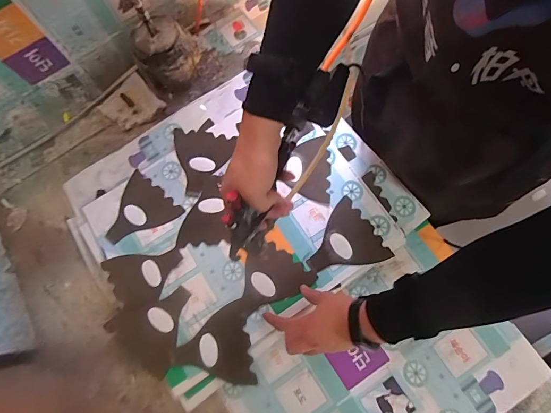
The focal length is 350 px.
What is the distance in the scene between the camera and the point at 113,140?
27.55 inches

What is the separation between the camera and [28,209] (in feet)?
2.23

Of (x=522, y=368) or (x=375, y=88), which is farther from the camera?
(x=522, y=368)

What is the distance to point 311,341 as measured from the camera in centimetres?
48.0

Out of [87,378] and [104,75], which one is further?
[104,75]

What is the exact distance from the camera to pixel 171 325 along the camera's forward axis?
57.4 centimetres

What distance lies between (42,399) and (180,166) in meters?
0.41

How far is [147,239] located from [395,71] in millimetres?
480

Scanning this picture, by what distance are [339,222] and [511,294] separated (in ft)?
0.97

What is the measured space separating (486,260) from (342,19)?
0.31 metres

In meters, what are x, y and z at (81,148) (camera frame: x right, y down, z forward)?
(-0.389, -0.117, 0.704)

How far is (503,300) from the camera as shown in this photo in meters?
0.36

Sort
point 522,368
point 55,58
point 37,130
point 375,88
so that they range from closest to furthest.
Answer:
point 375,88
point 522,368
point 55,58
point 37,130

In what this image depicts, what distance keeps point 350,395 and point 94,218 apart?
21.11 inches

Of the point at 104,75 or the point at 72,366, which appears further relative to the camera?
the point at 104,75

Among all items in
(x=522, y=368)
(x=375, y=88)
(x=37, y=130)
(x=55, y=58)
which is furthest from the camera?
(x=37, y=130)

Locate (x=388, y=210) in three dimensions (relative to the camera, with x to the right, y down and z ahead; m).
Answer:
(0.201, 0.007, 0.617)

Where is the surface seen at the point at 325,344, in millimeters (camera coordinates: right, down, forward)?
(70, 192, 481)

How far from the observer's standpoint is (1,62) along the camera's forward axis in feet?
1.92

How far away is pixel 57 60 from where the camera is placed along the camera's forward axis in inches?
25.19

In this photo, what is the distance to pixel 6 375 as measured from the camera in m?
0.55

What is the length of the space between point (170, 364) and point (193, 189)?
296mm

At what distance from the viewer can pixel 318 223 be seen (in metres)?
0.61
